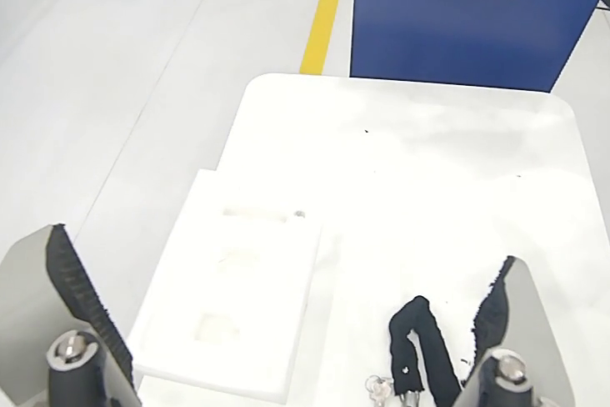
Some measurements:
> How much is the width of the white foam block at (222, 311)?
7.8 inches.
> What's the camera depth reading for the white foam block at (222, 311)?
19.4 inches.
